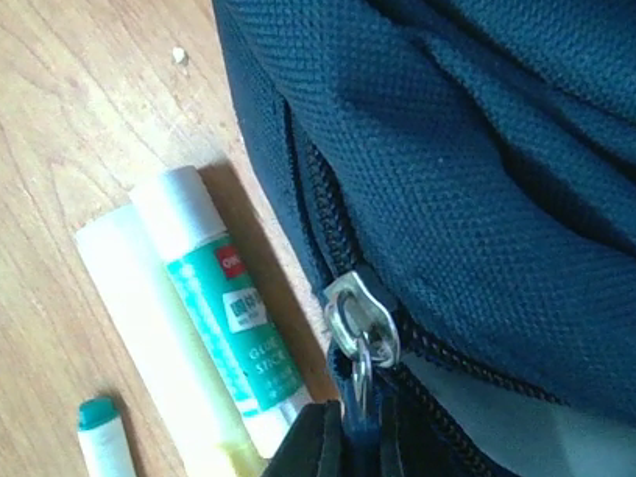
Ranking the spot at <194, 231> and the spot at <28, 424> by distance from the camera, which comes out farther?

the spot at <28, 424>

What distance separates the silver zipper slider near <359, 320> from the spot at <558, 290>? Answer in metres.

approx. 0.027 m

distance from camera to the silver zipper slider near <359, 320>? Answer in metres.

approx. 0.084 m

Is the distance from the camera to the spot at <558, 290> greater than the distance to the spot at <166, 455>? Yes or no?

no

